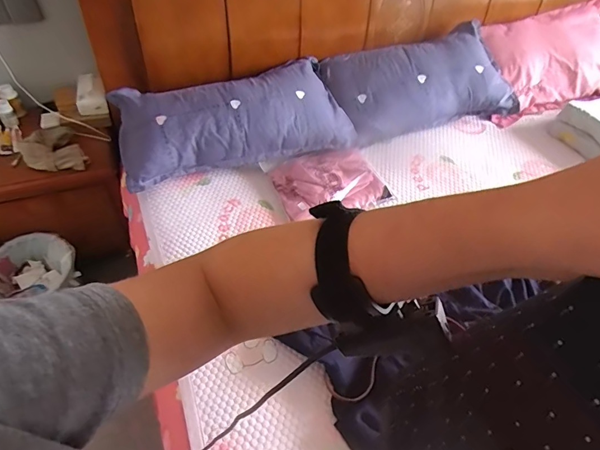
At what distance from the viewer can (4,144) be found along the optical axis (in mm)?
1244

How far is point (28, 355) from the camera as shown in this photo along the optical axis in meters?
0.182

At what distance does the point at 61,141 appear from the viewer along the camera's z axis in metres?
1.258

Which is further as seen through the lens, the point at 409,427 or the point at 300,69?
the point at 300,69

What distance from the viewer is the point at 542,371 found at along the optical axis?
20.7 cm

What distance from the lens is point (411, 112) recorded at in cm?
137.8

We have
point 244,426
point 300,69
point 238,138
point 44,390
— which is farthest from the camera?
point 300,69

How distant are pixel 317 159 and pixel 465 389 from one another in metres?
1.011

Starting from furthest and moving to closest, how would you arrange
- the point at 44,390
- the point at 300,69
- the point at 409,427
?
the point at 300,69 > the point at 409,427 > the point at 44,390

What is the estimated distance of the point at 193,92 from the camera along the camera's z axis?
1.199 meters

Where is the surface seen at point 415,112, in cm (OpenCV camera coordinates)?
(38.7, -38.0, 138.8)

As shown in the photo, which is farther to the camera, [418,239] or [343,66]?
[343,66]

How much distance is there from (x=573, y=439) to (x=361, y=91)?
1276 mm

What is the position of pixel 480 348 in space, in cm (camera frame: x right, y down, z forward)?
(11.3, 7.8, 26.0)

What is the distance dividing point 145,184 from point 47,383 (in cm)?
98.1

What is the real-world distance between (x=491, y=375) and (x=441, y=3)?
160.6cm

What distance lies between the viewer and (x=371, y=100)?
133.8cm

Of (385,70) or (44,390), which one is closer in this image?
(44,390)

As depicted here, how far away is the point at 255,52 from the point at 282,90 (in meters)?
0.239

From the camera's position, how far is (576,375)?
0.191 m

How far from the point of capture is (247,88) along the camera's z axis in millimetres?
1201

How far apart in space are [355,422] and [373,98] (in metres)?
0.981

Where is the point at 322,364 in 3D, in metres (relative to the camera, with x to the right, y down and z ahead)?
(0.046, 0.294, 0.858)
